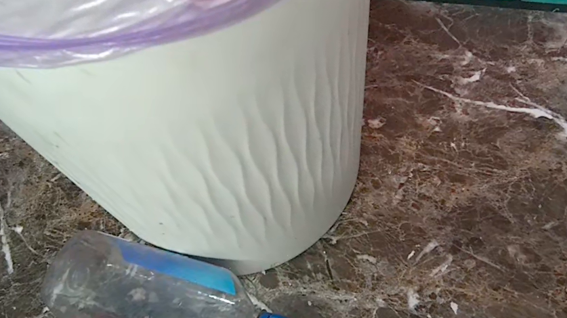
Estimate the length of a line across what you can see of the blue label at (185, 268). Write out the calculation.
Actual size ≈ 8.9 cm
Edges: (119, 248), (234, 284)
Size in pixels = √((234 − 119)² + (284 − 248)²) = 121 px
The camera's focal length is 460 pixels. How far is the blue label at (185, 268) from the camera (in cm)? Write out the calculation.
Depth = focal length × actual size ÷ size in pixels = 460 × 8.9 ÷ 121 = 33.8 cm
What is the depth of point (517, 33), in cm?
47.2
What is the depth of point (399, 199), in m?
0.393
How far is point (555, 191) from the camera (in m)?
0.380
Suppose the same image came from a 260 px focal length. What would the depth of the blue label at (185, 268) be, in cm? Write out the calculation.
Depth = focal length × actual size ÷ size in pixels = 260 × 8.9 ÷ 121 = 19.1 cm
